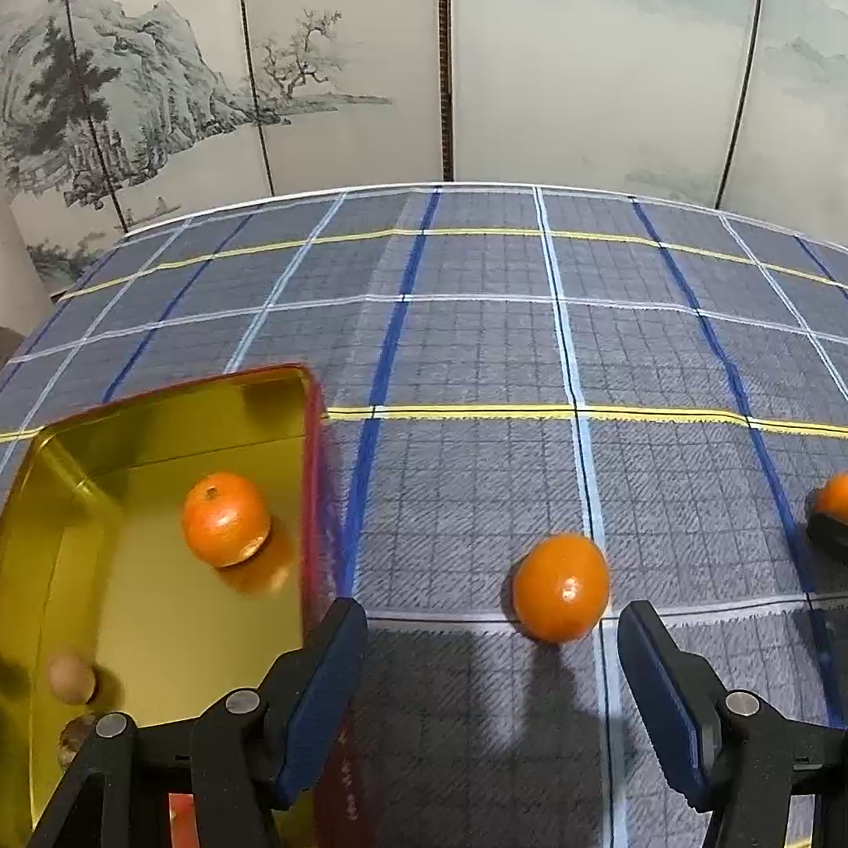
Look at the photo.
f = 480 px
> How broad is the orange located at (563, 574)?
0.034 m
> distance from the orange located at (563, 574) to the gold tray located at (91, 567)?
0.232 m
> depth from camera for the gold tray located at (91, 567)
0.181 m
